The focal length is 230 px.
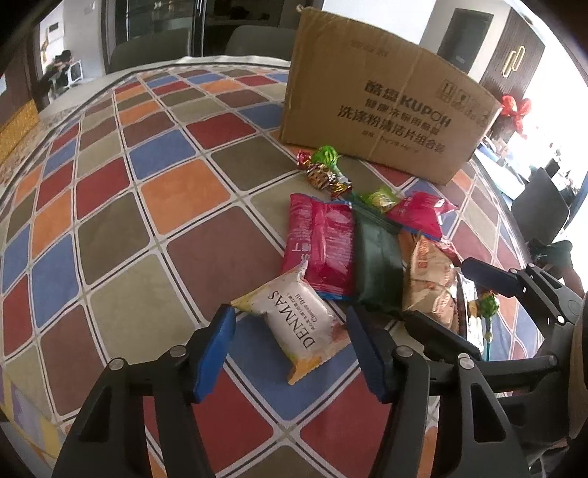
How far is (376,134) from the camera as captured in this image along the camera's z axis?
0.198m

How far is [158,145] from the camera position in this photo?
200 mm

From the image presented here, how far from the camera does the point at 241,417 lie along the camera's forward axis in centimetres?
9.9

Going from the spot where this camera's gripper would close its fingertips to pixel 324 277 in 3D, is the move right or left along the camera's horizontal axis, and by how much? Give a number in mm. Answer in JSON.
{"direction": "right", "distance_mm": 21}

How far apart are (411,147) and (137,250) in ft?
0.908

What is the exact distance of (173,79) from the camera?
32.5 cm

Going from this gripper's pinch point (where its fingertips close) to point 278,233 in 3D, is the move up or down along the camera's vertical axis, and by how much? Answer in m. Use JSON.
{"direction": "up", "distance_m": 0.047}

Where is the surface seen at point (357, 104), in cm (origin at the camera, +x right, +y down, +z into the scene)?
(6.1, -13.4, 17.0)

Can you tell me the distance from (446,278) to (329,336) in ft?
0.284

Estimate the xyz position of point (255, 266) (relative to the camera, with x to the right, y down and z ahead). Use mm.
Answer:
(-24, 10, 149)

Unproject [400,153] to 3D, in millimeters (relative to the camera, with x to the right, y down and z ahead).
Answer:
(122, -107, 214)

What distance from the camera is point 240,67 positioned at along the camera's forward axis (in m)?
0.390

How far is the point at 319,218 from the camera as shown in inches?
6.20

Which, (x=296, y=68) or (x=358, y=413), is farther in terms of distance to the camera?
(x=296, y=68)

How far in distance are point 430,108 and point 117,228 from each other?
30.2cm

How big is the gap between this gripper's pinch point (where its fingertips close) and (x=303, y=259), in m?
0.032

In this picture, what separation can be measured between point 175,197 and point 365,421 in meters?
0.216

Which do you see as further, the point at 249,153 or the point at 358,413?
the point at 249,153

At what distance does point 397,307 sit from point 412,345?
0.112 feet

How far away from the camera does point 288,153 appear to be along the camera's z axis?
0.217 metres

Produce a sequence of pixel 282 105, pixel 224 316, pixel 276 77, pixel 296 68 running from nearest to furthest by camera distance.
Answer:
pixel 224 316 → pixel 296 68 → pixel 282 105 → pixel 276 77

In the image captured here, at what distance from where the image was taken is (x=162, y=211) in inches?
6.24

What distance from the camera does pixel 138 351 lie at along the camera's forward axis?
106 mm

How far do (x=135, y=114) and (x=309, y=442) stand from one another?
0.428 meters

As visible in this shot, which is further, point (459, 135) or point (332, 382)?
point (459, 135)

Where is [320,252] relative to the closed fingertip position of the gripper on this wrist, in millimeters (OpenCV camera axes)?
(19, -33, 14)

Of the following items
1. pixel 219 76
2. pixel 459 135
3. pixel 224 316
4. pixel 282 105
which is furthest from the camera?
pixel 219 76
